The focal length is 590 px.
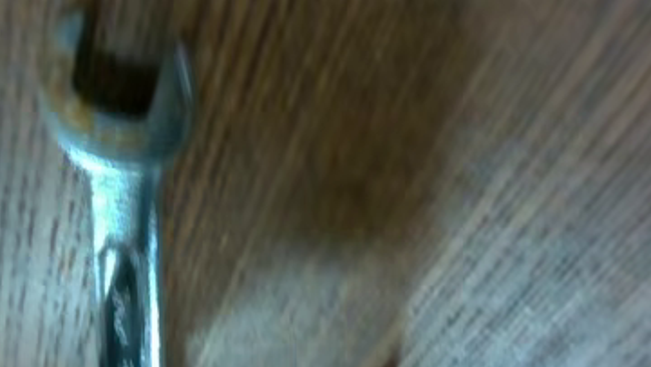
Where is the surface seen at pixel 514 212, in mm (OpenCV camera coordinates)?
(24, 4, 81)

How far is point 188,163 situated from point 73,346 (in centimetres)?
4.5

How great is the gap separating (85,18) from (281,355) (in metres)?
0.06

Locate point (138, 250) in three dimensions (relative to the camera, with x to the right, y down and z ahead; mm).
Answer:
(-26, 9, 77)

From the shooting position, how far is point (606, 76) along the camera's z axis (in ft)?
0.24

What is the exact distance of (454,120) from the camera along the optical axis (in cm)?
7.5

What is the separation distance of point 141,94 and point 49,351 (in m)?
0.06

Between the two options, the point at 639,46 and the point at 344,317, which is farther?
the point at 344,317

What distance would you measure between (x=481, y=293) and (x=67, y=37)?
6.6 cm

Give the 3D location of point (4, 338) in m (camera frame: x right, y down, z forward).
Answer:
(-0.058, 0.028, 0.098)

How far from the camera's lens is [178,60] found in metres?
0.07

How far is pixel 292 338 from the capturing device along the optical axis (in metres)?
0.09

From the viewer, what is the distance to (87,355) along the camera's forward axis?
0.10 meters

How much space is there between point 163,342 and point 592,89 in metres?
0.07

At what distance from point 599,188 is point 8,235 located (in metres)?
0.09

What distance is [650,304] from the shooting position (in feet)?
0.28

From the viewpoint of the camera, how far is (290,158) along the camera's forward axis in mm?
78

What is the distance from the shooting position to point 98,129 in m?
0.07

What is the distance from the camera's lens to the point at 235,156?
78 mm
